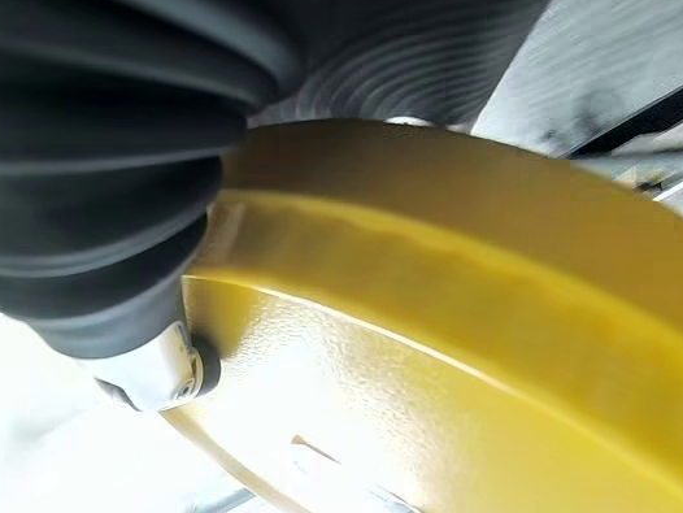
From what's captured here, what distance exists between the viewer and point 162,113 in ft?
0.16

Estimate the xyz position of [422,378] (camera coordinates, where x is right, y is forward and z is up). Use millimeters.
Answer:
(18, 91, -27)

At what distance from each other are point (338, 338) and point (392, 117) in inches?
2.08

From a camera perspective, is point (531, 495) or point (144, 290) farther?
point (531, 495)

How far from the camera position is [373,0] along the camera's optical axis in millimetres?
65

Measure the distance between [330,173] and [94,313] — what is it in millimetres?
44

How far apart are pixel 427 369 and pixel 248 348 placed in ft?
0.18

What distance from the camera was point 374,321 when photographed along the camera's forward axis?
0.06 m

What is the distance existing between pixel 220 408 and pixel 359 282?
0.12 meters

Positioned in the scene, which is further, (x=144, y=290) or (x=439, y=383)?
(x=439, y=383)

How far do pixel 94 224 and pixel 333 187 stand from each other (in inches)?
1.44

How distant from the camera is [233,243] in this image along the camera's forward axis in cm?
7.5

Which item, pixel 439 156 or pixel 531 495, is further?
pixel 531 495

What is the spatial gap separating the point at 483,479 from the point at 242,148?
0.10m

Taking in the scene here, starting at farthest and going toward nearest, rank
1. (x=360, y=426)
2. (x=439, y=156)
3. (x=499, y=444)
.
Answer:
(x=360, y=426) → (x=499, y=444) → (x=439, y=156)

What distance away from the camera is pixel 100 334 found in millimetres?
62

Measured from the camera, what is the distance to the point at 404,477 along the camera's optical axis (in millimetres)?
130

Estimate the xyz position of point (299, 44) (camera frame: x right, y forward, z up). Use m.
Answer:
(-0.007, 0.067, 0.033)

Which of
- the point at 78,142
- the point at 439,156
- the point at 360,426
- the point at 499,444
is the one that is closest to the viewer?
the point at 78,142

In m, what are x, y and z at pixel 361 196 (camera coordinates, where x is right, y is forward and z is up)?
(0.003, 0.068, 0.010)

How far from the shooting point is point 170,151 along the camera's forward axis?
2.00 inches

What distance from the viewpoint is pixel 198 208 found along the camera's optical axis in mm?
63

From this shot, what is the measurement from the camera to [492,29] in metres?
0.08
